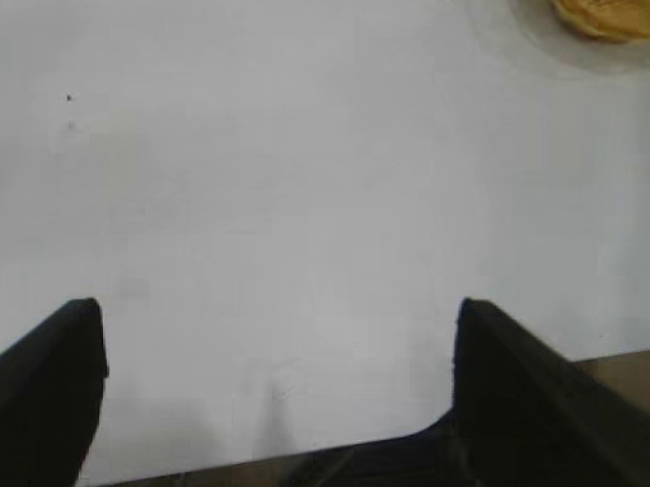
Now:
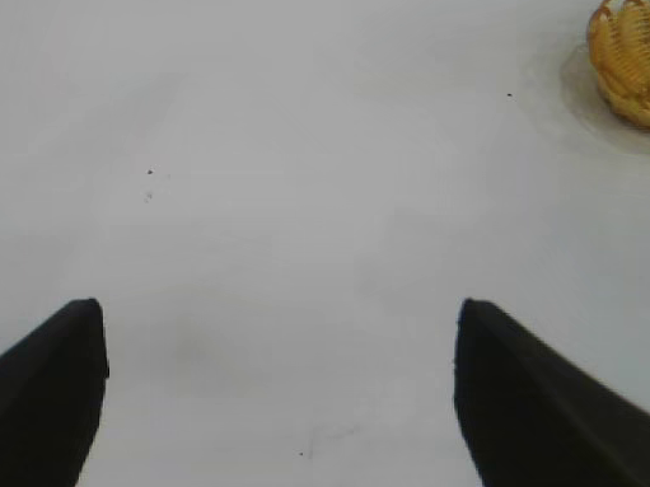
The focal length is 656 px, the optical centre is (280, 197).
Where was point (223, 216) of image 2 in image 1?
[148, 149]
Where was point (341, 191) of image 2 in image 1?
[273, 116]
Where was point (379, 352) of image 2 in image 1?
[311, 293]
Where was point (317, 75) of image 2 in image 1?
out of view
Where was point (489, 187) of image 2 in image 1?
[424, 109]
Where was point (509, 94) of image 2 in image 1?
out of view
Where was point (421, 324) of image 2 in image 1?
[352, 262]
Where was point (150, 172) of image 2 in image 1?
[65, 97]
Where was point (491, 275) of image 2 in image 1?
[421, 207]
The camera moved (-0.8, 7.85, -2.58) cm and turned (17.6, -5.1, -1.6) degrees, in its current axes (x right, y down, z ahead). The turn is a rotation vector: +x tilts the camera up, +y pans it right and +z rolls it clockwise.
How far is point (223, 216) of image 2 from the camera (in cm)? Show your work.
Match in image 1: (148, 149)
Lens distortion: small
Corrected for the turn = (148, 149) rotated by (-17.6, 5.1, 1.6) degrees = (204, 350)
Parallax in y = 350 - 216 = 134 px
Pixels from centre = 350 - 197 = 153 px
Depth = (focal length · move down - pixels from centre · move ahead) / parallax = (656 · 7.85 - 153 · (-2.58)) / 134 = (5149.6 - (-394.74)) / 134 = 5544.34 / 134 = 41.4 cm
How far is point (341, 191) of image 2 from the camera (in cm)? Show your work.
Match in image 1: (273, 116)
Lens distortion: small
Corrected for the turn = (273, 116) rotated by (-17.6, 5.1, 1.6) degrees = (332, 320)
Parallax in y = 320 - 191 = 129 px
Pixels from centre = 320 - 197 = 123 px
Depth = (focal length · move down - pixels from centre · move ahead) / parallax = (656 · 7.85 - 123 · (-2.58)) / 129 = (5149.6 - (-317.34)) / 129 = 5466.94 / 129 = 42.4 cm
